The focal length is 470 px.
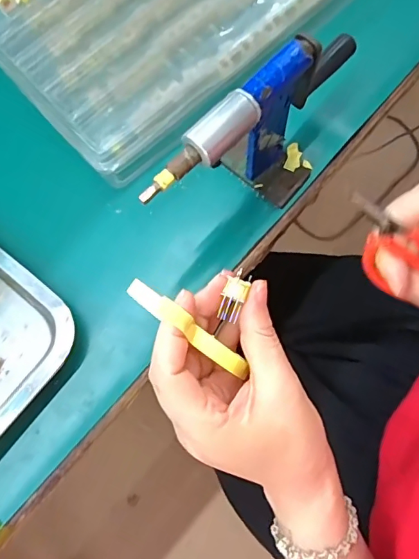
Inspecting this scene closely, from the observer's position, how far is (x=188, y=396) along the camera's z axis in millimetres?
229

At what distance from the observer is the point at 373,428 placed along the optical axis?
0.40m

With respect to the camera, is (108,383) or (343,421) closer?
(108,383)

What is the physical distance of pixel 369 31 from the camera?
60.5 centimetres

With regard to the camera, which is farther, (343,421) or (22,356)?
(343,421)

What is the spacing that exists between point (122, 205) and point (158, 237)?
4.2 centimetres

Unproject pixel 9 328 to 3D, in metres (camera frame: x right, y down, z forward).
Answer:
(-0.159, 0.038, 0.366)

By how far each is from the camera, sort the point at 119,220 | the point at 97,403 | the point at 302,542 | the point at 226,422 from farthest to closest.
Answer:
the point at 119,220 → the point at 97,403 → the point at 302,542 → the point at 226,422

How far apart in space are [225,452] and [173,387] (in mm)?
41

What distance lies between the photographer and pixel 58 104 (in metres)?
0.37

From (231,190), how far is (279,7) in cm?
17.0

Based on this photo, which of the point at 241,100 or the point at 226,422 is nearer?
the point at 226,422

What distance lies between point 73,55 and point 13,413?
30.5 centimetres

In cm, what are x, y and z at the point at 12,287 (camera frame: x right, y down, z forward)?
(-15.8, 0.6, 36.7)

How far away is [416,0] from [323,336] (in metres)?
0.42

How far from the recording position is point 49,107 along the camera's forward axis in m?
0.37

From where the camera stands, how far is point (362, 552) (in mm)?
303

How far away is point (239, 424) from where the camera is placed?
235 millimetres

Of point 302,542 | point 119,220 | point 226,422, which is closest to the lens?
point 226,422

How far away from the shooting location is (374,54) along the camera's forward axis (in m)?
0.62

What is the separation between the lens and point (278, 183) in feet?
1.28

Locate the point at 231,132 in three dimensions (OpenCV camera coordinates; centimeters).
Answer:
(1.2, -8.8, 27.6)

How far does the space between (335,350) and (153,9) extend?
1.234 feet
